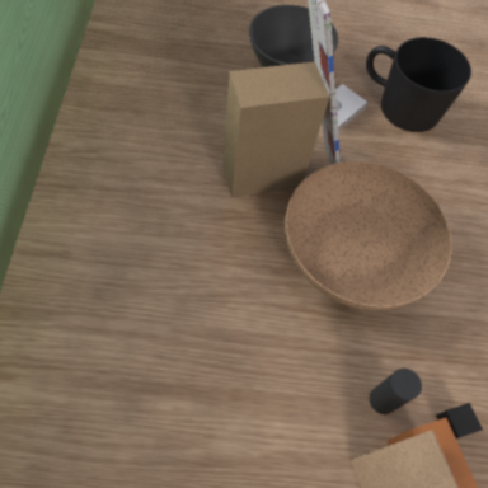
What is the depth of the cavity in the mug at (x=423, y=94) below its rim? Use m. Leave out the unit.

0.075

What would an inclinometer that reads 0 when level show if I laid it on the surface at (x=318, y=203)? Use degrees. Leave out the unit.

32

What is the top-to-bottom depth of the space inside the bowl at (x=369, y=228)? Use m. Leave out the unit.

0.039

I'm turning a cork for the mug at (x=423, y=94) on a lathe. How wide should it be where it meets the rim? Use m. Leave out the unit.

0.090

